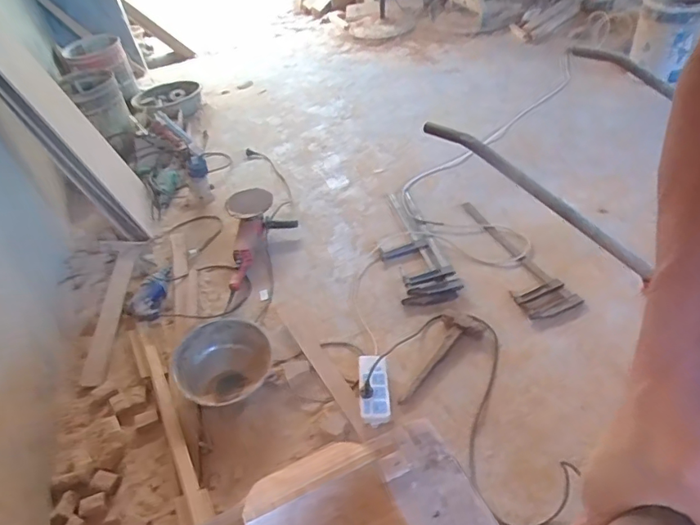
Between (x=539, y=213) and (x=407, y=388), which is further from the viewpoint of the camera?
(x=539, y=213)

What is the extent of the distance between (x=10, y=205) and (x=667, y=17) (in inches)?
104.60

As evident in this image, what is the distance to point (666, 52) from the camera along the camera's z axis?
2170 mm

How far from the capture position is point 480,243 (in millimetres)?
1739

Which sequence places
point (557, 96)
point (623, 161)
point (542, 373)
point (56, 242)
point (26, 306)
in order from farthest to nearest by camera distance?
point (557, 96) > point (623, 161) > point (56, 242) > point (26, 306) > point (542, 373)

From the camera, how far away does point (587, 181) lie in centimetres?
195.9

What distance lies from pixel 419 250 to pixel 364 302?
0.976 feet

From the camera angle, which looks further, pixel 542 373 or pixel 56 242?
pixel 56 242

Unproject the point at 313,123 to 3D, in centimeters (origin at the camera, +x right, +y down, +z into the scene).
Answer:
(-18.0, -68.6, 244.7)

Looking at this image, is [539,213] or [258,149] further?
[258,149]

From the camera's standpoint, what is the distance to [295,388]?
139.4 centimetres

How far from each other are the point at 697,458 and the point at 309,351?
1284 millimetres

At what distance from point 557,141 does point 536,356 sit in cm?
111.3

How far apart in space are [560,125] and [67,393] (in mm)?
2102

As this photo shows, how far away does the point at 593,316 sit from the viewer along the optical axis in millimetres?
1431

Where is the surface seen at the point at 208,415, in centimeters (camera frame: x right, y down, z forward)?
(-37.6, 40.7, 131.1)

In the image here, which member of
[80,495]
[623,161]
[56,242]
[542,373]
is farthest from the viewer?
[623,161]

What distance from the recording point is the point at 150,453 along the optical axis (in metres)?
1.30

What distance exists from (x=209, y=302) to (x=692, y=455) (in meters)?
1.56

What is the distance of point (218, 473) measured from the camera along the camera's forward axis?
4.035ft

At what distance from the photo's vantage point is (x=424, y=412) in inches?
50.71

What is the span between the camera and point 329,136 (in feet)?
7.82

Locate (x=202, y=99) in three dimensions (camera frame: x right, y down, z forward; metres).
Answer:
(-0.761, -0.841, 2.548)
